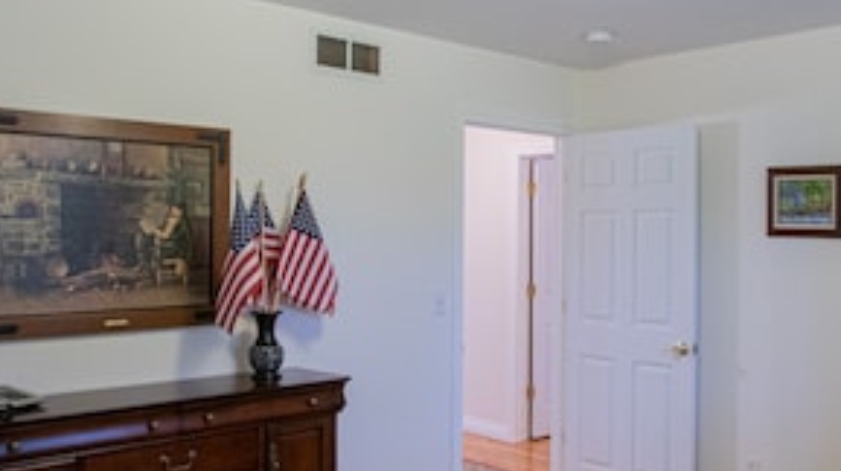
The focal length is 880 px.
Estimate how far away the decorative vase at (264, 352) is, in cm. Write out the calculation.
Edges: (266, 310), (266, 385)
Physical span ≈ 29.5 cm
Span in pixels = 385 - 310 = 75 px
Distance from the camera = focal length · physical span / span in pixels = 880 · 29.5 / 75 = 346.1 cm
